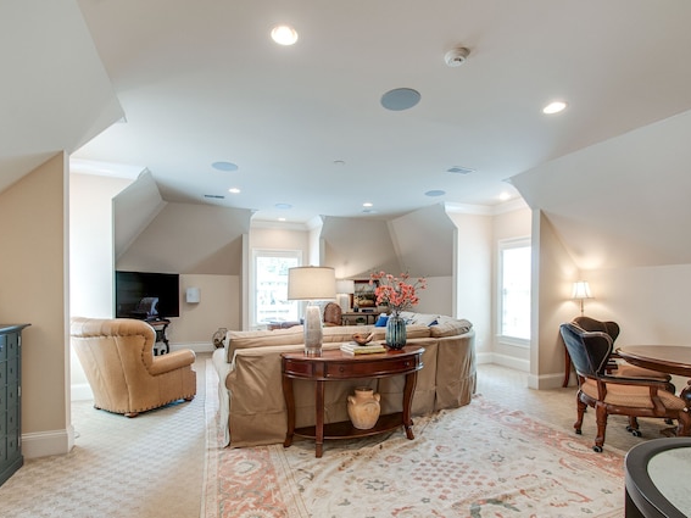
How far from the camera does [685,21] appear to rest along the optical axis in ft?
6.07

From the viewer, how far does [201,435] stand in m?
3.15

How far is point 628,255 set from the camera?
4.42 m

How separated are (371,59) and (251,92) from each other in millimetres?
875

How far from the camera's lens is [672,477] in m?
1.22

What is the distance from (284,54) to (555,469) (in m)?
3.28

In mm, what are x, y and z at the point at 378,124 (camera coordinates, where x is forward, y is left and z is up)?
(3098, -271, 1121)

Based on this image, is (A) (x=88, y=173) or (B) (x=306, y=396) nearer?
(B) (x=306, y=396)

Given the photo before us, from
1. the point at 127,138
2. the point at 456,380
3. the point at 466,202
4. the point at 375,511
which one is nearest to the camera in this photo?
the point at 375,511

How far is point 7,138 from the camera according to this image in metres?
2.23

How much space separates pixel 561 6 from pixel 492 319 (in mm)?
5267

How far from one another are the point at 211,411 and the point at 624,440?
3780 millimetres

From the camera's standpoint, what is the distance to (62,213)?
2816mm

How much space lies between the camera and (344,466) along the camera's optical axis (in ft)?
8.70

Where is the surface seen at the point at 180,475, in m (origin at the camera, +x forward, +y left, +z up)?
(2.49, 1.13, -1.48)

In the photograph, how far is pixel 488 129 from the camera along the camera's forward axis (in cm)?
320

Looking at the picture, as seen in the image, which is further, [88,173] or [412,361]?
[88,173]

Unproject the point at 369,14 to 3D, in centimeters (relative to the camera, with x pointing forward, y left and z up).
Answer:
(179, -12, 119)

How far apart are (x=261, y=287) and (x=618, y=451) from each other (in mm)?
6127

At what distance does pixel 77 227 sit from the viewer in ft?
13.2

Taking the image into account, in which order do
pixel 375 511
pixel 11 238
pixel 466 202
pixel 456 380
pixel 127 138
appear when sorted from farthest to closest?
1. pixel 466 202
2. pixel 456 380
3. pixel 127 138
4. pixel 11 238
5. pixel 375 511

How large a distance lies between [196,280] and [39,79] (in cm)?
538

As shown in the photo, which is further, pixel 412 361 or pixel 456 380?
pixel 456 380
